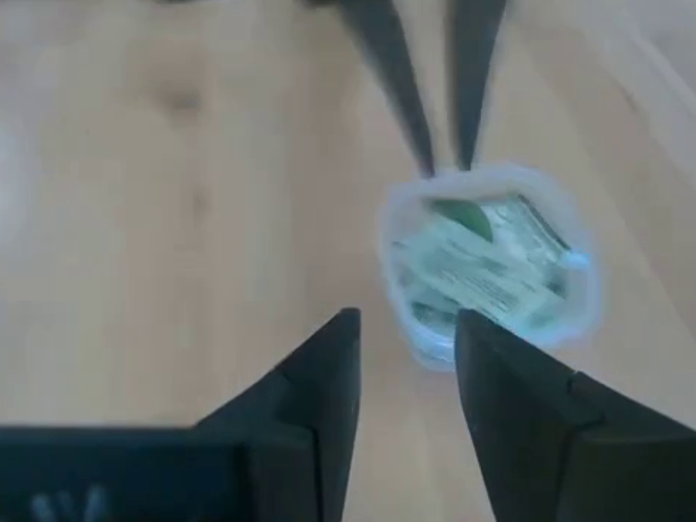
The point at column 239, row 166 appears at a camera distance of 300 millimetres.
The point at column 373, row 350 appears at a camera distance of 234 millimetres.
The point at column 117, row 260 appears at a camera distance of 269 millimetres.
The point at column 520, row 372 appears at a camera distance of 72 millimetres.
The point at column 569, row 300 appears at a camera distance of 191 millimetres.
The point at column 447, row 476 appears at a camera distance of 204 millimetres.
